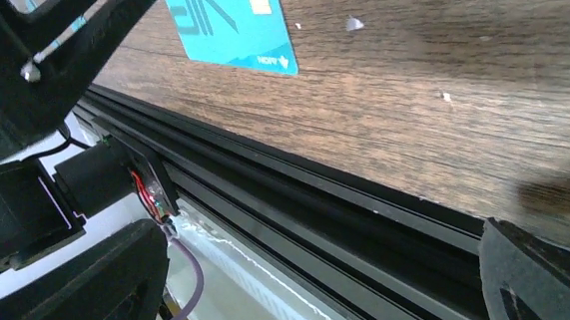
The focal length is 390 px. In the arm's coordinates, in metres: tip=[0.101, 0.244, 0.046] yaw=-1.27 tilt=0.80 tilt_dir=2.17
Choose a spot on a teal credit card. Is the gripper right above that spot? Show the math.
Teal credit card: at (223, 1)
Going straight down, the gripper lands at: (413, 164)
Error right in the picture ≈ -0.089 m
Error up in the picture ≈ 0.027 m
Picture right, in the arm's axes = (cos(yaw), sin(yaw)) = (cos(-1.27), sin(-1.27)) = (0.296, -0.955)
Picture up, in the arm's axes = (-sin(yaw), cos(yaw)) = (0.955, 0.296)
Move = error right × picture right + error up × picture up = -0.089 × (0.296, -0.955) + 0.027 × (0.955, 0.296) = (-0.001, 0.093) m
New position = tip + move = (0.101, 0.244) + (-0.001, 0.093) = (0.100, 0.337) m
Length of the move = √((-0.001)² + 0.093²) = 0.093 m
Lined up (within 0.02 m)? 0.093 ≥ 0.02, so no
